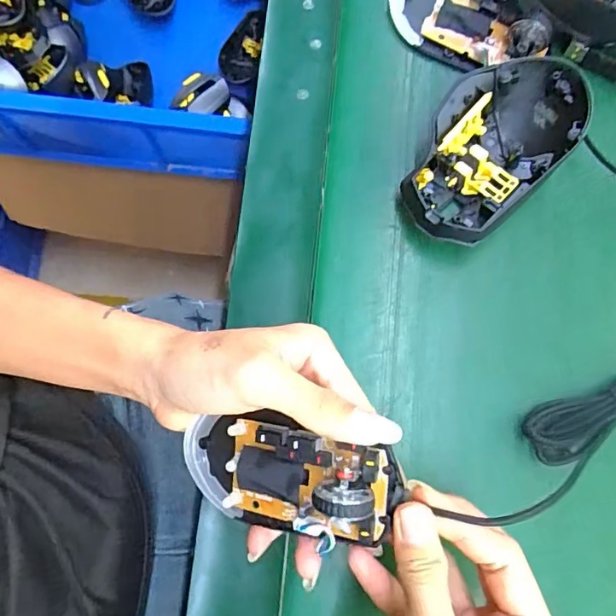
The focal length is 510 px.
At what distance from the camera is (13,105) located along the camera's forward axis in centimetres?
55.7

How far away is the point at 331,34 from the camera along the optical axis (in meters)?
0.348

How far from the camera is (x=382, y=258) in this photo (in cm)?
31.5

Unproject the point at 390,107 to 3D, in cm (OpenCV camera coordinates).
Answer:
(5.4, -13.2, 33.4)

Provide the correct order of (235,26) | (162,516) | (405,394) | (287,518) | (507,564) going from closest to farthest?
(507,564)
(287,518)
(405,394)
(162,516)
(235,26)

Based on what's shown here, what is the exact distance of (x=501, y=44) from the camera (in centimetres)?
33.2

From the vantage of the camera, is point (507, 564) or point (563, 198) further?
point (563, 198)

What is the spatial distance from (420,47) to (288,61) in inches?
3.51

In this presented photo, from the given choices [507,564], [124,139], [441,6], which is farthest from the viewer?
[124,139]

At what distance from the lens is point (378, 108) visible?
33.5 centimetres

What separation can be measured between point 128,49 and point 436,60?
601 millimetres

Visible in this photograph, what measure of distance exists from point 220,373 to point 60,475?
0.537 ft

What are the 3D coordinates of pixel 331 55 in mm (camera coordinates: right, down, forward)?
(16, -172, 345)

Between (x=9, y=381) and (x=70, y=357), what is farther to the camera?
(x=9, y=381)

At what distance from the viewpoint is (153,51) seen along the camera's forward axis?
2.521 ft

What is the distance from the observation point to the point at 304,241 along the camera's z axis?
0.317m

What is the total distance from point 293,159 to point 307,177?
0.015m

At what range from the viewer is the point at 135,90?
2.248 feet

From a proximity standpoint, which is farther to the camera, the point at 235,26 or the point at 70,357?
the point at 235,26

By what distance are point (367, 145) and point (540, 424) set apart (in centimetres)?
20.1

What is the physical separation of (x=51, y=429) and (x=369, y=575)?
21.6 cm

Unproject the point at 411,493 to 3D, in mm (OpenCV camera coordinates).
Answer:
(46, 82, 223)

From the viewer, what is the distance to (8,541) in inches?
11.19
